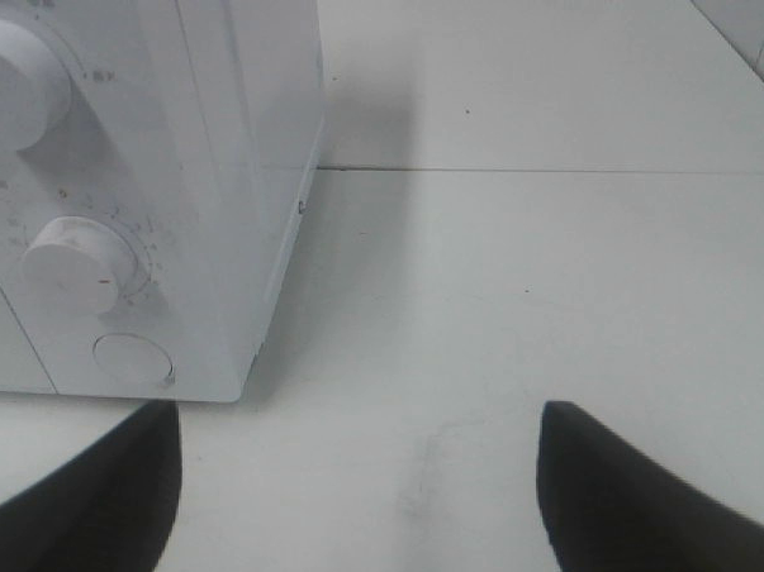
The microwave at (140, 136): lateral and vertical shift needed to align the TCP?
7.3 cm to the left / 4.1 cm up
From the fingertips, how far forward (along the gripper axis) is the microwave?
Around 11.8 cm
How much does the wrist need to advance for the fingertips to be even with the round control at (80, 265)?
Around 12.1 cm
